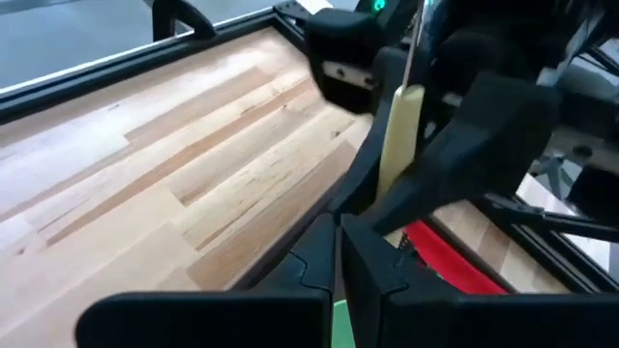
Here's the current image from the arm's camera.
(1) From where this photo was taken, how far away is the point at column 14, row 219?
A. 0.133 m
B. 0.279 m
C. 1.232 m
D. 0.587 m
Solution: B
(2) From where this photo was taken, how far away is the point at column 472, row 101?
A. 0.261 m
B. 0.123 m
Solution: B
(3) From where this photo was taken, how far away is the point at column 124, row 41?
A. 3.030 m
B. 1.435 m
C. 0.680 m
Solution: B
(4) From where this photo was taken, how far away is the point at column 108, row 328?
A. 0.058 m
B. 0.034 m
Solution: B
